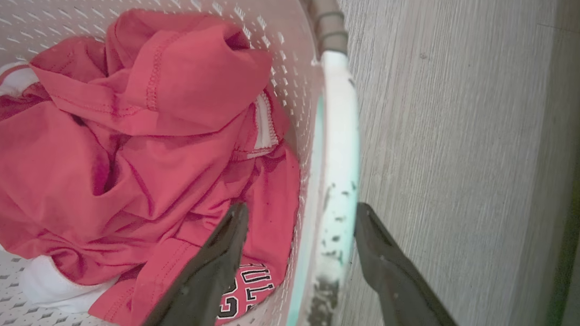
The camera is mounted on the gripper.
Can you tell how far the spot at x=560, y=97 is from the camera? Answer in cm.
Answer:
Approx. 23 cm.
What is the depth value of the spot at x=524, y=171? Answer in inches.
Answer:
Approx. 9 in.
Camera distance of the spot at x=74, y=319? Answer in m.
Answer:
Approx. 0.18 m.
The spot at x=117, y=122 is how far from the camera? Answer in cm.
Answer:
Approx. 18 cm.
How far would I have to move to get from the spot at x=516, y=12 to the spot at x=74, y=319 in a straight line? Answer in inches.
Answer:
Approx. 17 in.
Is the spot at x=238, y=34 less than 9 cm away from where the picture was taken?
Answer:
No.
